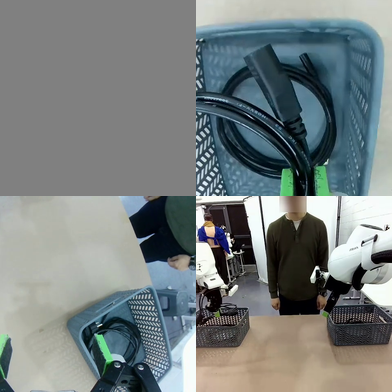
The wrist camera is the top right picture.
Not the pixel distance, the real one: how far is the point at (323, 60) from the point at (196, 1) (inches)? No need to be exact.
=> Somewhere around 8 inches.
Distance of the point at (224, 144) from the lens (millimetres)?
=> Approximately 329 millimetres.
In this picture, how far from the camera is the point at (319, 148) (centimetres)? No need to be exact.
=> About 32 centimetres from the camera.
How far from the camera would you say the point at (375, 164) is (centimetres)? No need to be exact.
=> It's 32 centimetres away.
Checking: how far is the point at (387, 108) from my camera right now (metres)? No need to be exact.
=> Its depth is about 0.29 metres.
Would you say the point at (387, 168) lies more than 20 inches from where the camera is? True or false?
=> false
